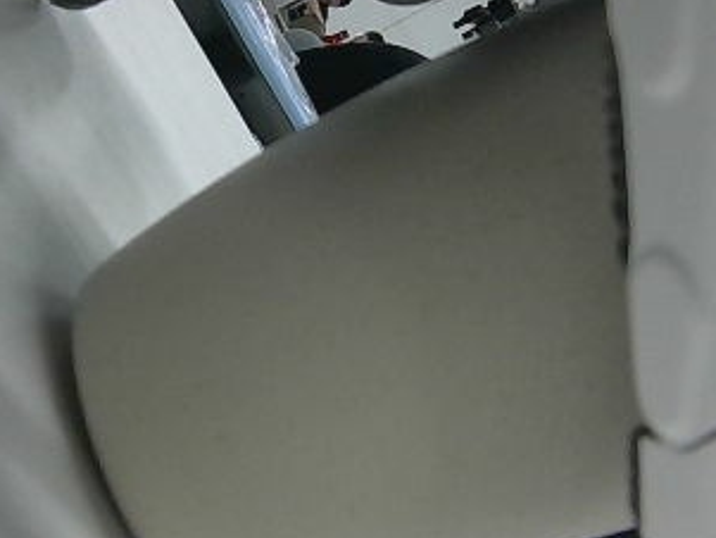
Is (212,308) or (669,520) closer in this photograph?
(669,520)

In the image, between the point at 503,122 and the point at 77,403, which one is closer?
the point at 503,122

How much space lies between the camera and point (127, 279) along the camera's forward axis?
0.439 ft

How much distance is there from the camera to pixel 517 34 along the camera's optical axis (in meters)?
0.118

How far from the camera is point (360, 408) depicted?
0.118 meters

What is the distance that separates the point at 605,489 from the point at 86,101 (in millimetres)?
160

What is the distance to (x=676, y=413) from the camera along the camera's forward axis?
94mm

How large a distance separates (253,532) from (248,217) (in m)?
0.036

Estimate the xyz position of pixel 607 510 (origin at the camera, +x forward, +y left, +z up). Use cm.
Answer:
(12.0, -2.6, -2.5)

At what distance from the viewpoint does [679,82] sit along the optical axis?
0.081m

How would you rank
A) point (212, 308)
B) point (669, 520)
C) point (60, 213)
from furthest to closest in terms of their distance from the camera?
point (60, 213)
point (212, 308)
point (669, 520)

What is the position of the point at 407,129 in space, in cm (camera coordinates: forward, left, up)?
(11.8, -0.5, 1.5)

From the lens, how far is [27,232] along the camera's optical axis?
0.543 feet

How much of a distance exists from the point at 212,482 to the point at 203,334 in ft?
0.056

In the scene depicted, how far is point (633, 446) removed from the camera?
0.104m

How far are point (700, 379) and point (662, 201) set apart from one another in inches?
0.61

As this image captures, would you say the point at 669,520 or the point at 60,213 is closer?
the point at 669,520

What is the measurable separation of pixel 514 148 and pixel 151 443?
54mm

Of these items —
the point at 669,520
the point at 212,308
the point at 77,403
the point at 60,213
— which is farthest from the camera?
the point at 60,213

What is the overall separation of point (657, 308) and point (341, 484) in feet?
0.145

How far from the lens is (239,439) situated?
12.3 centimetres

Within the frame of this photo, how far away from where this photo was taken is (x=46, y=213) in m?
0.178

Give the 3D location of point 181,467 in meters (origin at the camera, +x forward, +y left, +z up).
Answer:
(0.127, 0.020, -0.023)
